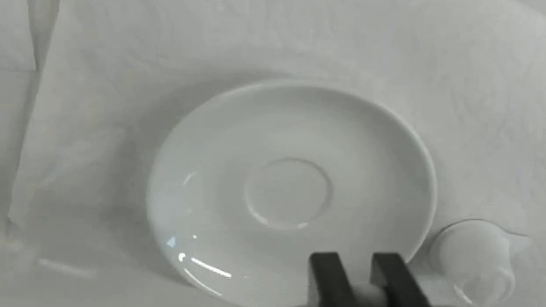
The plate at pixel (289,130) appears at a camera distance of twenty-seven centimetres.
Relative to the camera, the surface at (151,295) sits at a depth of thirty-two centimetres.
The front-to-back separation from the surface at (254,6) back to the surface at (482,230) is five centimetres.
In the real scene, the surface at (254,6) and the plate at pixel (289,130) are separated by five centimetres, point to point.
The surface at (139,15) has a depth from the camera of twenty-four centimetres.
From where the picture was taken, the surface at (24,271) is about thirty-one centimetres away.
